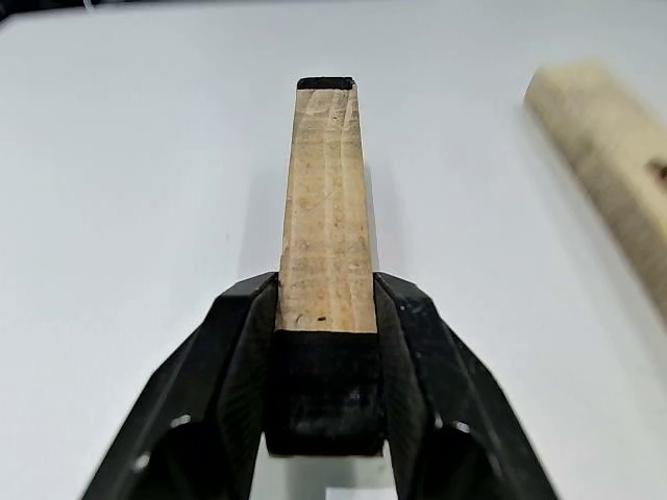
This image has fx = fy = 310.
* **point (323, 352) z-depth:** 9 centimetres.
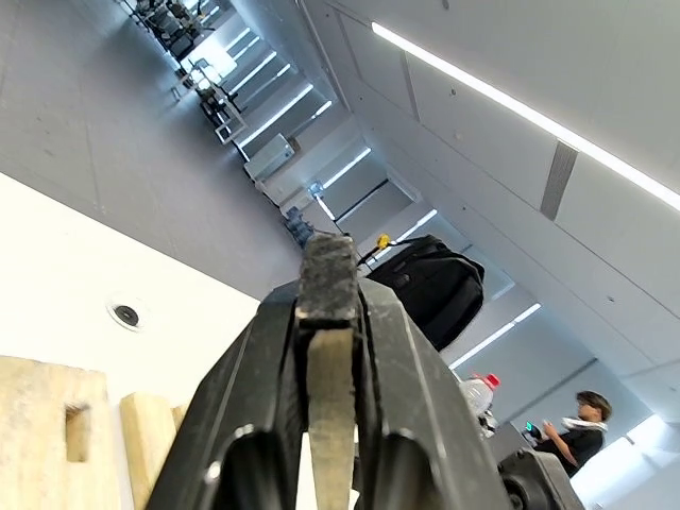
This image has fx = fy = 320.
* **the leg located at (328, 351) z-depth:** 7 centimetres.
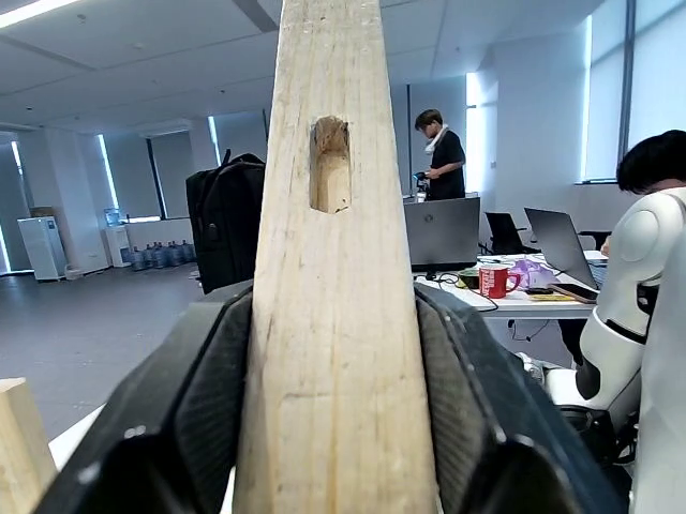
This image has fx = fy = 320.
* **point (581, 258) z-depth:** 91 centimetres.
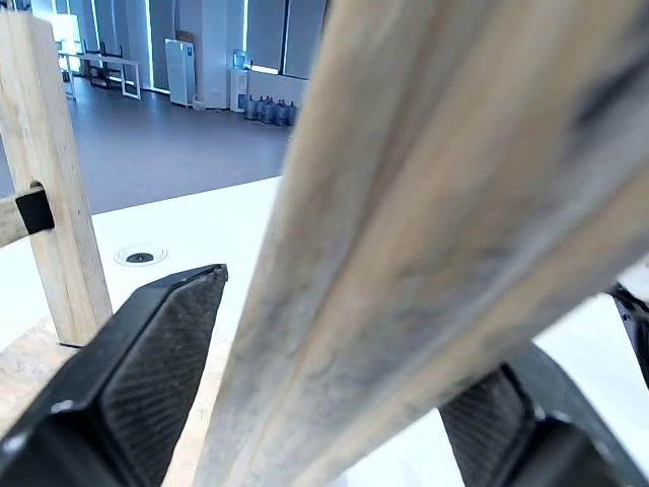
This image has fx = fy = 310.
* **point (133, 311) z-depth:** 6 centimetres.
